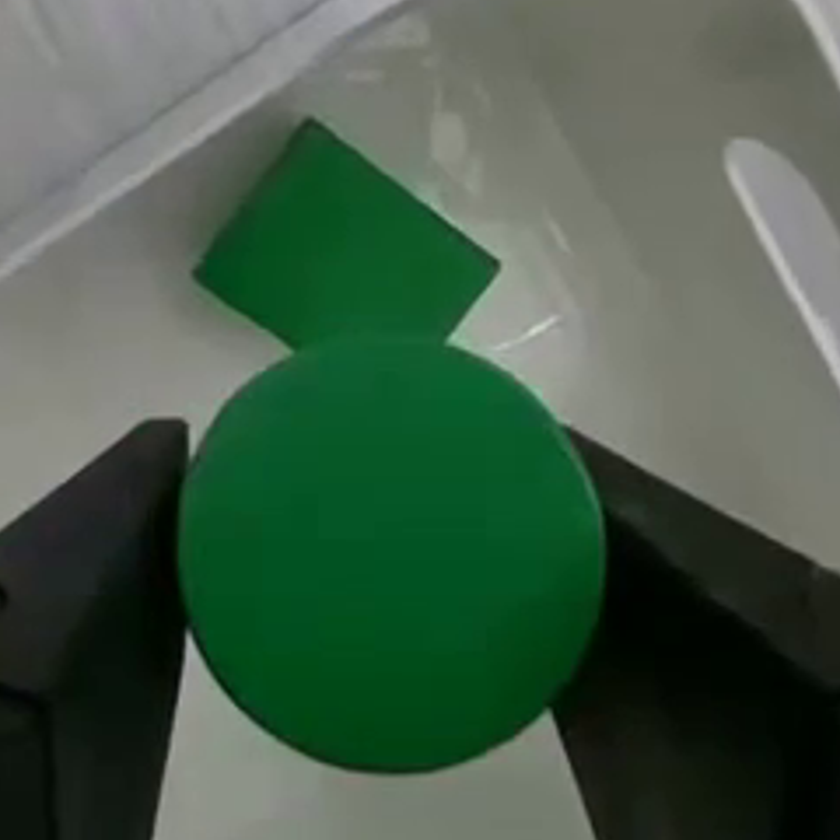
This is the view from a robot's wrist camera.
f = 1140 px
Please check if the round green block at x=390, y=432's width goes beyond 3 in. No.
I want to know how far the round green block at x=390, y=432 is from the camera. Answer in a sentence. The z-distance from the camera to the round green block at x=390, y=432 is 8.0 cm.
